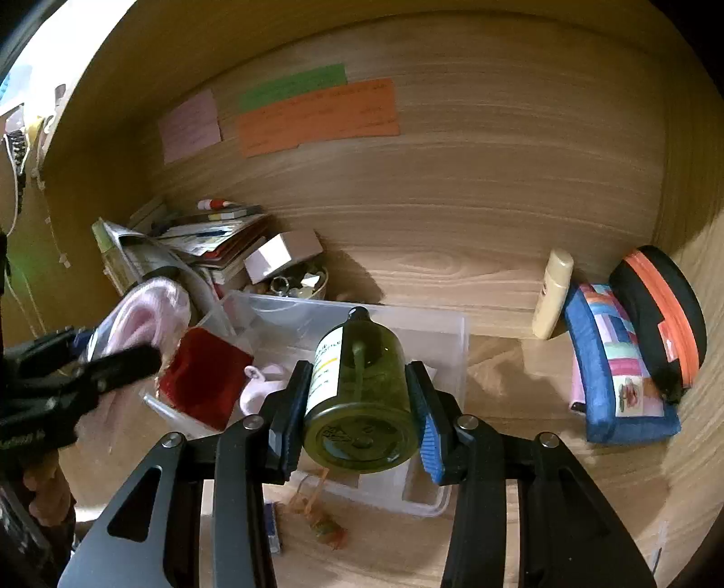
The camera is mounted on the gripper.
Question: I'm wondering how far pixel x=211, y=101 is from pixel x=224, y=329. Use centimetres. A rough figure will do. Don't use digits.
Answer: thirty-one centimetres

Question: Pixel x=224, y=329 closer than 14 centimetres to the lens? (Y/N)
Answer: N

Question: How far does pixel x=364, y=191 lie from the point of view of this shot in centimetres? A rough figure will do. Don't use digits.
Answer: thirty centimetres

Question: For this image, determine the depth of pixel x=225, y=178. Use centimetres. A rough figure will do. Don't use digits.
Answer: thirty-five centimetres

